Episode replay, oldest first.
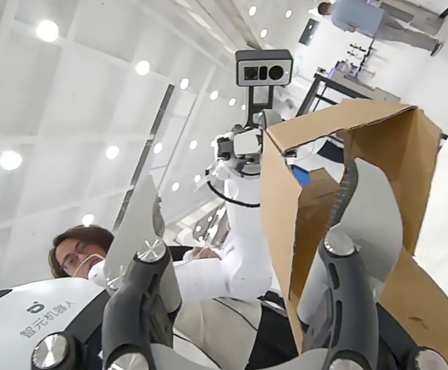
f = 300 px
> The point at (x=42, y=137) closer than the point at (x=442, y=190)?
No.
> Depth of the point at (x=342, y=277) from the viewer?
Roughly 0.3 feet.
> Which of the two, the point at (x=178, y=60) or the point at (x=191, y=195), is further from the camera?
The point at (x=191, y=195).
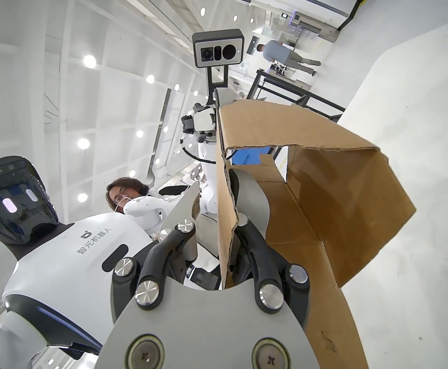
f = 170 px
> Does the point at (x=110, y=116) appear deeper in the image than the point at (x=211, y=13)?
No.
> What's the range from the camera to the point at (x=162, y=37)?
Roughly 11.2 feet.
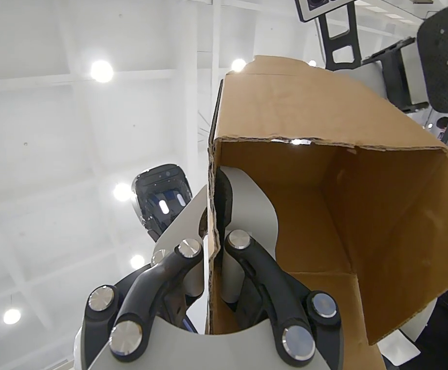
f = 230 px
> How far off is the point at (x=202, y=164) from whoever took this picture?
Roughly 11.6 feet.
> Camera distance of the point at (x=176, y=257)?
Roughly 0.3 feet.
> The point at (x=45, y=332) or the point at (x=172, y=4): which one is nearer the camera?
The point at (x=172, y=4).
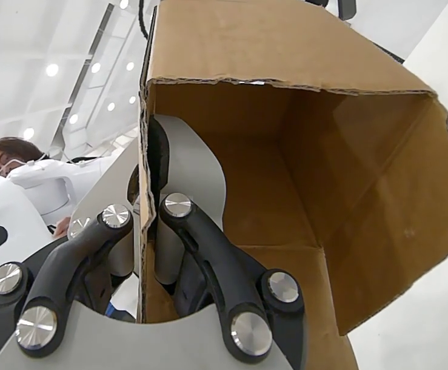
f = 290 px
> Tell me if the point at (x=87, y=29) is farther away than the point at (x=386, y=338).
Yes.
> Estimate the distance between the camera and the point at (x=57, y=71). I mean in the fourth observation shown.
Roughly 12.2 feet.
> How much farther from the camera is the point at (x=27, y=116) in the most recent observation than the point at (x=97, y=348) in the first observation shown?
11.9 feet.
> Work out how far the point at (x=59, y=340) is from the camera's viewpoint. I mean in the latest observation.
Roughly 0.2 feet.
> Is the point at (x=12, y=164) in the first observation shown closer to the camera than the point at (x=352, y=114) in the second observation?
No.
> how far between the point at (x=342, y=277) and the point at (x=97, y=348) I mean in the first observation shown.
Roughly 0.2 feet.
